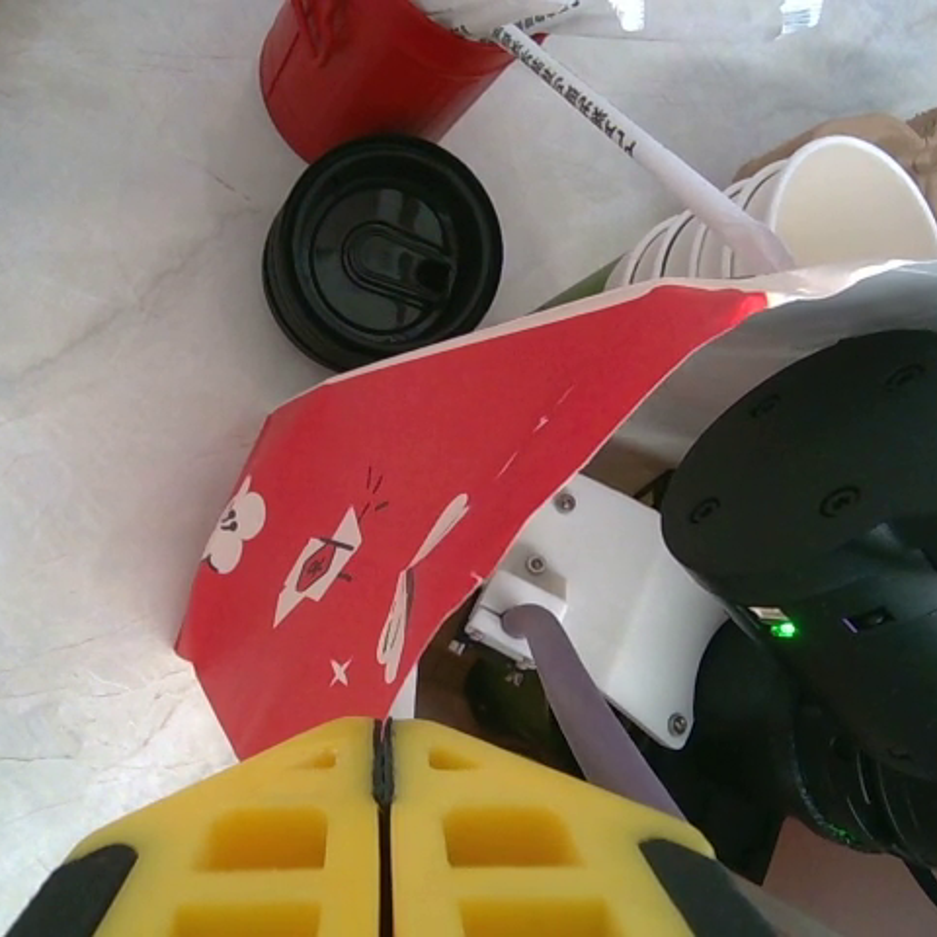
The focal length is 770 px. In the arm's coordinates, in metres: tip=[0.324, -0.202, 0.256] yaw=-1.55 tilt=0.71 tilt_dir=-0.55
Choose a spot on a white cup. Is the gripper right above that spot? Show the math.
White cup: at (842, 203)
Spot straight below the gripper: (132, 627)
Gap right in the picture ≈ 0.205 m
Gap up in the picture ≈ 0.143 m
Picture right, in the arm's axes = (cos(yaw), sin(yaw)) = (cos(-1.55), sin(-1.55)) = (0.021, -1.000)
Picture up, in the arm's axes = (-sin(yaw), cos(yaw)) = (1.000, 0.021)
Move = gap right × picture right + gap up × picture up = 0.205 × (0.021, -1.000) + 0.143 × (1.000, 0.021) = (0.147, -0.202) m
New position = tip + move = (0.324, -0.202) + (0.147, -0.202) = (0.471, -0.404) m
Length of the move = √(0.147² + (-0.202)²) = 0.250 m
Lined up (within 0.02 m)? 0.250 ≥ 0.02, so no
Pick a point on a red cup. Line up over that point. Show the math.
Red cup: at (352, 69)
Spot straight below the gripper: (132, 627)
Gap right in the picture ≈ 0.062 m
Gap up in the picture ≈ 0.207 m
Picture right, in the arm's axes = (cos(yaw), sin(yaw)) = (cos(-1.55), sin(-1.55)) = (0.021, -1.000)
Picture up, in the arm's axes = (-sin(yaw), cos(yaw)) = (1.000, 0.021)
Move = gap right × picture right + gap up × picture up = 0.062 × (0.021, -1.000) + 0.207 × (1.000, 0.021) = (0.208, -0.058) m
New position = tip + move = (0.324, -0.202) + (0.208, -0.058) = (0.532, -0.260) m
Length of the move = √(0.208² + (-0.058)²) = 0.216 m
Lined up before the move (within 0.02 m)? 0.216 ≥ 0.02, so no
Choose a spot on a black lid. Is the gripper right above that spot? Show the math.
Black lid: at (381, 254)
Spot straight below the gripper: (132, 627)
Gap right in the picture ≈ 0.088 m
Gap up in the picture ≈ 0.150 m
Picture right, in the arm's axes = (cos(yaw), sin(yaw)) = (cos(-1.55), sin(-1.55)) = (0.021, -1.000)
Picture up, in the arm's axes = (-sin(yaw), cos(yaw)) = (1.000, 0.021)
Move = gap right × picture right + gap up × picture up = 0.088 × (0.021, -1.000) + 0.150 × (1.000, 0.021) = (0.152, -0.085) m
New position = tip + move = (0.324, -0.202) + (0.152, -0.085) = (0.476, -0.287) m
Length of the move = √(0.152² + (-0.085)²) = 0.174 m
Lined up (within 0.02 m)? 0.174 ≥ 0.02, so no
